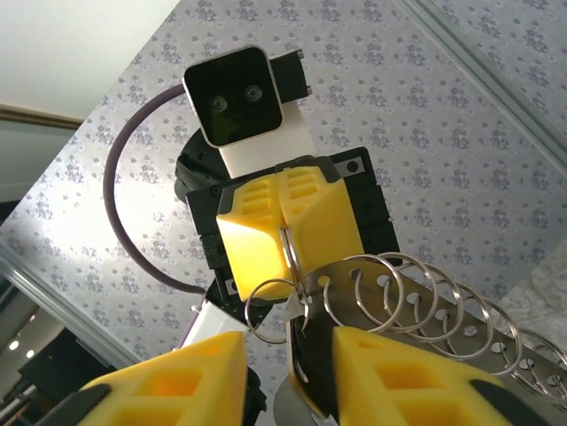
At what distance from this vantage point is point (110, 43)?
7.502 feet

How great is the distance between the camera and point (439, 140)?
75.4 centimetres

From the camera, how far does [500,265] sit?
0.79 m

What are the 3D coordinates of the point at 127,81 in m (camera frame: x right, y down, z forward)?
(-0.346, -0.290, 0.754)

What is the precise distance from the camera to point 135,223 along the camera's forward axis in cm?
79.6

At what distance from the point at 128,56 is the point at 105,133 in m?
2.09

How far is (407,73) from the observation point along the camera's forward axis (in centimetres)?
73.7

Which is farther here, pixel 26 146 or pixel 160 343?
pixel 26 146

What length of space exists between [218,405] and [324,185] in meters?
0.09

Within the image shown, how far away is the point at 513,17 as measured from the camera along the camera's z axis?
22.48 inches

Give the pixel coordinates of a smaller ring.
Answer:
(268,311)

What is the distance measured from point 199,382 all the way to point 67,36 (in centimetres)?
256.9

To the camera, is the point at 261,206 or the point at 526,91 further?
the point at 526,91

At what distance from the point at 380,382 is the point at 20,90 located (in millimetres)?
2708

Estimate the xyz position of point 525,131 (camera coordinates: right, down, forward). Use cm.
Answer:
(52.0, -17.6, 73.9)

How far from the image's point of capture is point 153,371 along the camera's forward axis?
0.231 ft

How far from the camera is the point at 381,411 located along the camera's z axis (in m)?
0.06

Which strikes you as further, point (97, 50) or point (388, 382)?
point (97, 50)
